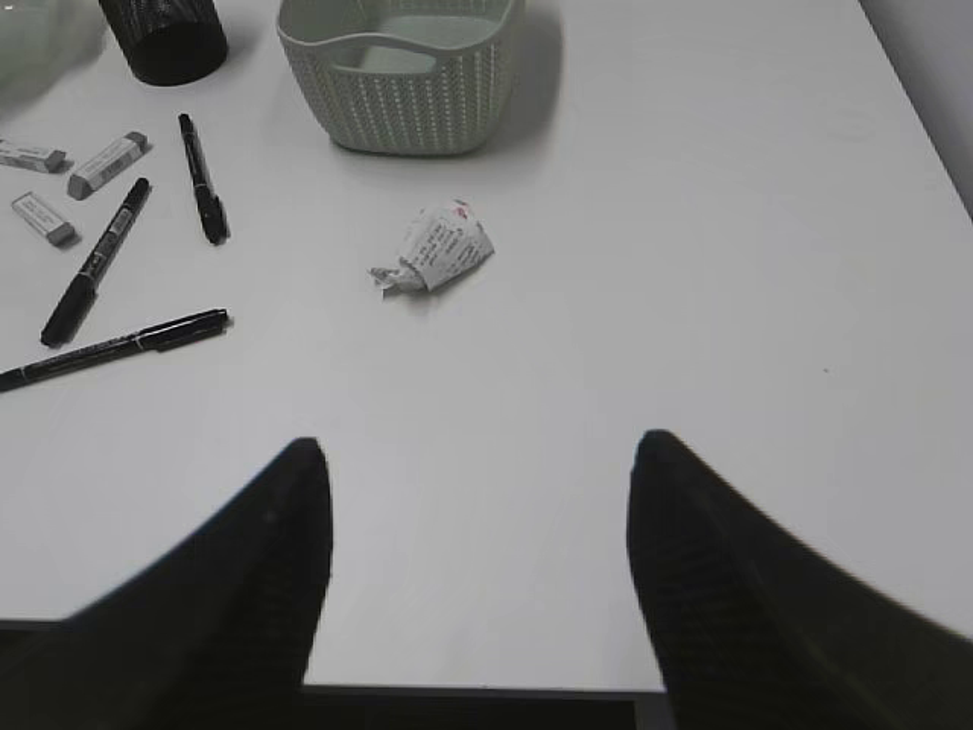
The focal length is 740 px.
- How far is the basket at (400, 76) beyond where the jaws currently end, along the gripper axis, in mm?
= 381
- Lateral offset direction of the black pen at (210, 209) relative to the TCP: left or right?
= left
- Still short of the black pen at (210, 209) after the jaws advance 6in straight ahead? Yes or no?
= Yes
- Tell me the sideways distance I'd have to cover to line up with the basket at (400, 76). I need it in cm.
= 4 left
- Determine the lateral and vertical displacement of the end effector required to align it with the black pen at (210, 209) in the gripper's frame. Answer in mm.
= 168 left, 52 down
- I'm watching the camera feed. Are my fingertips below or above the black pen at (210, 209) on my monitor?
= Below
